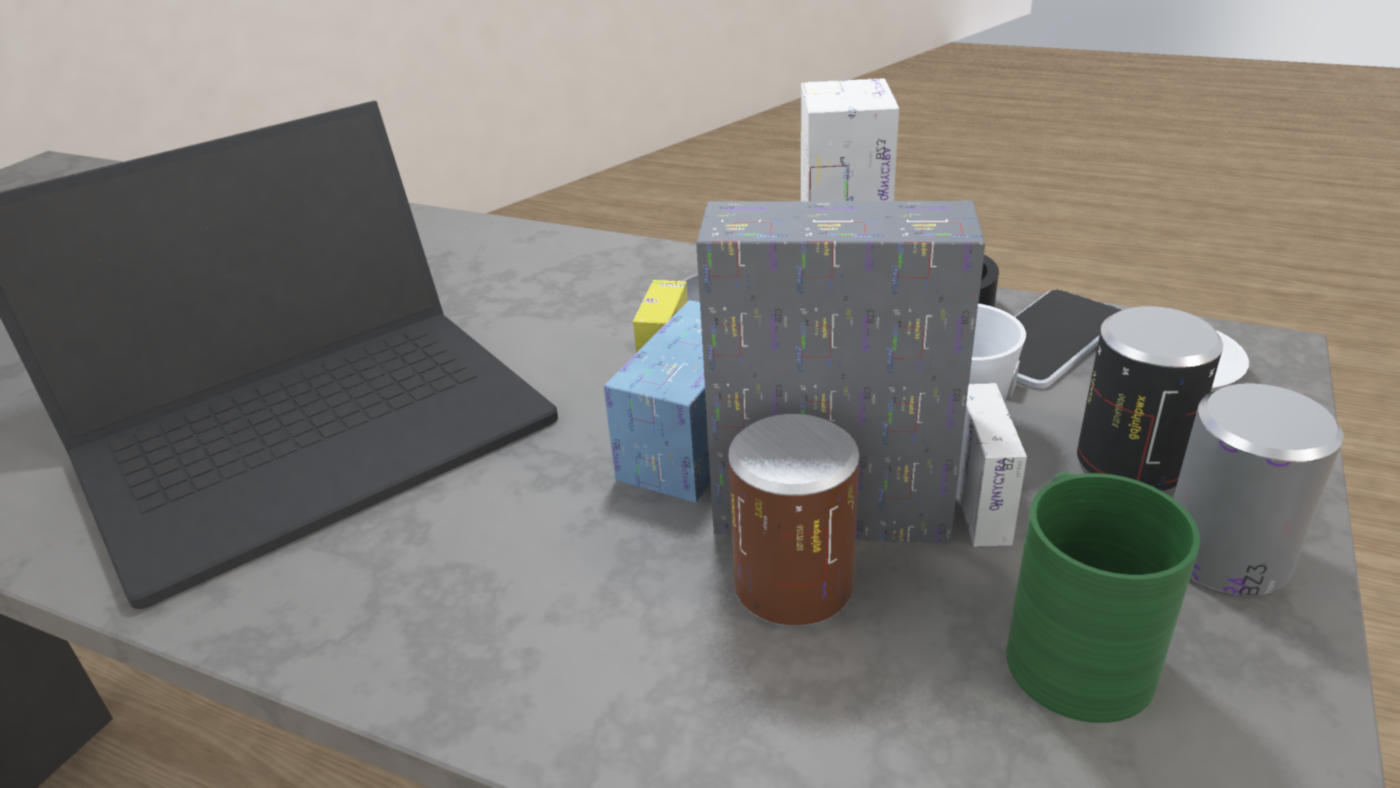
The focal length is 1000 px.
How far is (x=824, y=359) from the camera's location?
58.4 centimetres

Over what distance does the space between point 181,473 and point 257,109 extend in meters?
2.447

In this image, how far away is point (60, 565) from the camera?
681mm

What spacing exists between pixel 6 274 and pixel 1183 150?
379.1 cm

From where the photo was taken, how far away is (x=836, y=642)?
23.13 inches

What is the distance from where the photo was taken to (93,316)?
764 mm

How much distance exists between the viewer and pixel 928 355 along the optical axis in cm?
57.4

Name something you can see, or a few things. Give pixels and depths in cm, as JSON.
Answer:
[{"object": "can", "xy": [1147, 393], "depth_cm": 63.6}]

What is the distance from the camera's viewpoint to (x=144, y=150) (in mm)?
2690

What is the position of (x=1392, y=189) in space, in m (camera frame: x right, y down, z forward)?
(2.274, -0.672, 3.272)

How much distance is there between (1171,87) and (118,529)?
4518 mm

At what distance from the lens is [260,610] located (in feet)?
2.082

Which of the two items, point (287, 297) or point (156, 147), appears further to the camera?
point (156, 147)

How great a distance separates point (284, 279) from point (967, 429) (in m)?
0.570

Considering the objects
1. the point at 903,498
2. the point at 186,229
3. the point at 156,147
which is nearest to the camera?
the point at 903,498

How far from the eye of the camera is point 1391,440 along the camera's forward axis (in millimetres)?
2187

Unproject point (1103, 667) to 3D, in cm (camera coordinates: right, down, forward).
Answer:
(20.6, 13.9, 50.8)

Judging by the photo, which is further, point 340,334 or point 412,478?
point 340,334
